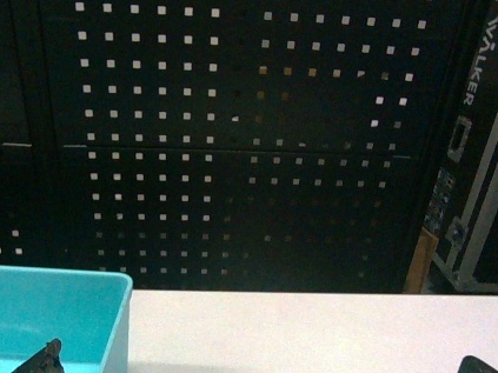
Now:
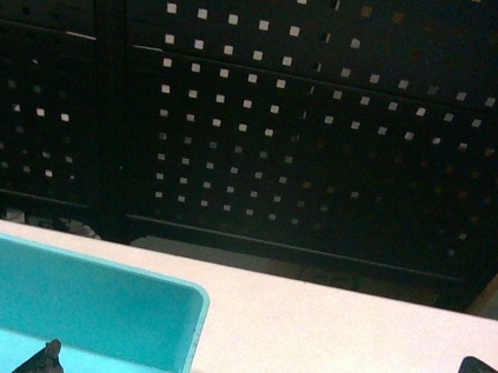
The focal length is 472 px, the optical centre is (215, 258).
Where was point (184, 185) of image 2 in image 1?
[123, 256]
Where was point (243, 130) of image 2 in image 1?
[163, 199]
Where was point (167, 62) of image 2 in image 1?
[92, 154]
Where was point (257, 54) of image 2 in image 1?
[162, 136]
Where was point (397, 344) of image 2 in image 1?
[303, 319]
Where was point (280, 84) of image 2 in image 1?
[185, 156]
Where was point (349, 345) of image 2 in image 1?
[264, 326]
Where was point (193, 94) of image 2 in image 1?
[117, 176]
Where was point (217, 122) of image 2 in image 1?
[141, 197]
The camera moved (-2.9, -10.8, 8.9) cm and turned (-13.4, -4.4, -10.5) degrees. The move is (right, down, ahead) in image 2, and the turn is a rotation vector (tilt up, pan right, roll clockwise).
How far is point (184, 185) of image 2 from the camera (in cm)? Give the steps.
Match in image 1: (123, 256)
Lens distortion: small
Without the rotation = (123, 256) rotated by (13.4, 4.4, 10.5) degrees = (170, 131)
Parallax in y = 131 - 185 = -54 px
Pixels from centre = 131 - 258 = -127 px
Depth = (focal length × move down - pixels from centre × move ahead) / parallax = (472 × (-10.8) - (-127) × 8.9) / (-54) = (-5097.6 - (-1130.3)) / (-54) = -3967.3 / (-54) = 73.5 cm
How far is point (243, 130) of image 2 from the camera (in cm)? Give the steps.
Match in image 1: (163, 199)
Lens distortion: small
Without the rotation = (163, 199) rotated by (13.4, 4.4, 10.5) degrees = (220, 77)
Parallax in y = 77 - 130 = -53 px
Pixels from centre = 77 - 258 = -181 px
Depth = (focal length × move down - pixels from centre × move ahead) / parallax = (472 × (-10.8) - (-181) × 8.9) / (-53) = (-5097.6 - (-1610.9)) / (-53) = -3486.7 / (-53) = 65.8 cm
